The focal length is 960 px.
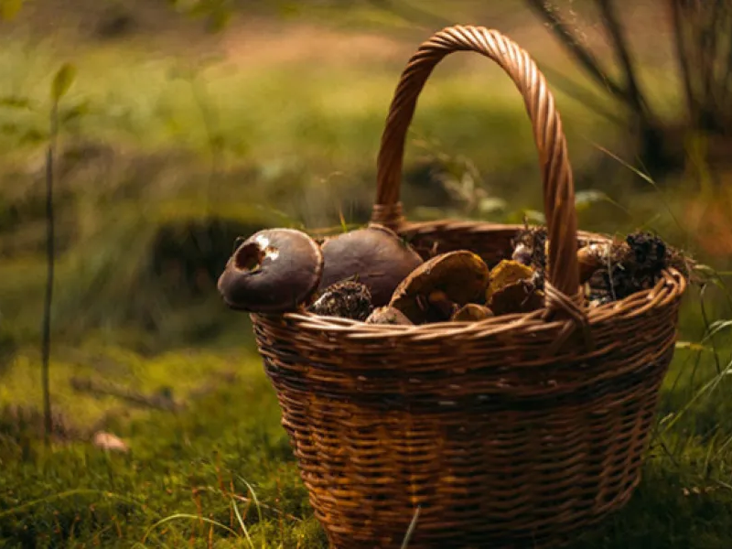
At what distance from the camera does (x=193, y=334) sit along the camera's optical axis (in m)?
3.89

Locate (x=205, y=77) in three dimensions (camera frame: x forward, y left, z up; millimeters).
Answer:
(6004, 1008, 1238)

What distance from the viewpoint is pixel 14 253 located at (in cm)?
438

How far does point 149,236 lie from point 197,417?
48.8 inches

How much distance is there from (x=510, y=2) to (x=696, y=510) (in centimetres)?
455

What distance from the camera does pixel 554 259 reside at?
1.76 meters

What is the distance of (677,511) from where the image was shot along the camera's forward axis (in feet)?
6.83

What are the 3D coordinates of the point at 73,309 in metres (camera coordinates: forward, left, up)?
(3.92, 1.20, -0.14)

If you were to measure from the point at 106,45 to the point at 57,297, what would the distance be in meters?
2.78

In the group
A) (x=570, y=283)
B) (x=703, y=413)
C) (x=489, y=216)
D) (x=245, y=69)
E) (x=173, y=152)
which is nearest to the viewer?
(x=570, y=283)

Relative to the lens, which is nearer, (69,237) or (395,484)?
(395,484)

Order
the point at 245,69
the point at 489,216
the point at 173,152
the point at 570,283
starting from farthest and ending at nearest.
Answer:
the point at 245,69 → the point at 173,152 → the point at 489,216 → the point at 570,283

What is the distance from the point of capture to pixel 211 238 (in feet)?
13.2

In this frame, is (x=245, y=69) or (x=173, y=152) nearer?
(x=173, y=152)

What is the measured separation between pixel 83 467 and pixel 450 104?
311 centimetres

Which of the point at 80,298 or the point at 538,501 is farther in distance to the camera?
the point at 80,298

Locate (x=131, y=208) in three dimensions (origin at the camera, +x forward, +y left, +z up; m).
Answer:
(4.14, 1.02, 0.29)

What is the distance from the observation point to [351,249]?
224 centimetres

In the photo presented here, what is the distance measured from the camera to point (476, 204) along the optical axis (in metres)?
3.15

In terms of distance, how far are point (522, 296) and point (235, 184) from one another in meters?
2.52

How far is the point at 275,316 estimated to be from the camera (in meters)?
1.92

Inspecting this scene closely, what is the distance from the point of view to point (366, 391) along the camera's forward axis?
1.83 metres

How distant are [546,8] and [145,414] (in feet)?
5.87
